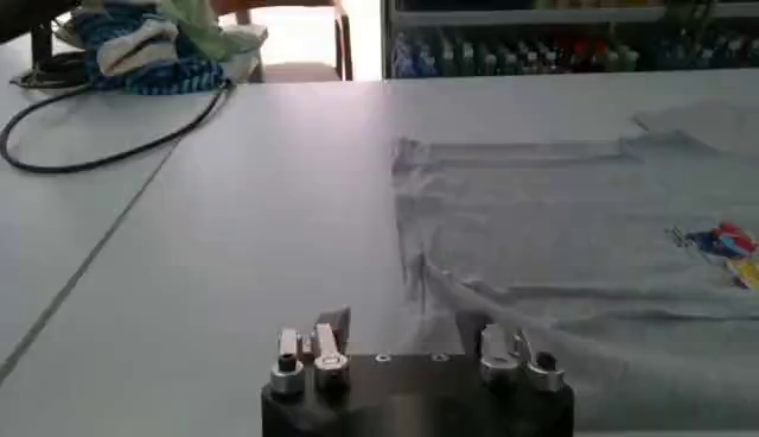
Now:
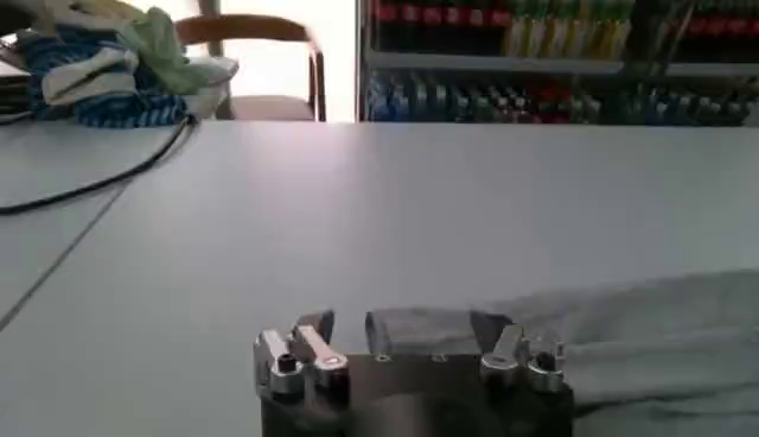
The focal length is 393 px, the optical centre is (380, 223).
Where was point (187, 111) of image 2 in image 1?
[224, 76]
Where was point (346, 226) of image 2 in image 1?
[372, 173]
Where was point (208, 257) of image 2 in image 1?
[251, 201]
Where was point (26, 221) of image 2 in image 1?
[99, 176]
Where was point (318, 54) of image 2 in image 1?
[344, 16]
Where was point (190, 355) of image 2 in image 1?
[242, 277]
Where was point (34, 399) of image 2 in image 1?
[127, 307]
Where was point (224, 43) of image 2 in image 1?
[252, 12]
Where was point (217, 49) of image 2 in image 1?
[246, 18]
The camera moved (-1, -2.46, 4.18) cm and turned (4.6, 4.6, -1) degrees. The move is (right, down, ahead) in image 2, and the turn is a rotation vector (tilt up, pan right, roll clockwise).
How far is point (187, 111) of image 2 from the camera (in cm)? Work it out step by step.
Same point in image 1: (224, 76)
Lens distortion: small
With the camera's turn undone = (224, 76) rotated by (-4.6, -4.6, 1) degrees = (193, 104)
Shift in y = 104 - 111 = -7 px, too small to triangulate
Depth ≈ 64.1 cm
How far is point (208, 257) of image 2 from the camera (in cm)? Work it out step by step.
Same point in image 1: (251, 201)
Lens distortion: small
With the camera's turn undone = (251, 201) rotated by (-4.6, -4.6, 1) degrees = (215, 230)
Shift in y = 230 - 257 = -27 px
Pixels from centre = 230 - 223 = 7 px
Depth = (focal length × move down - pixels from centre × move ahead) / shift = (393 × (-2.46) - 7 × 4.18) / (-27) = (-966.78 - 29.26) / (-27) = -996.04 / (-27) = 36.9 cm
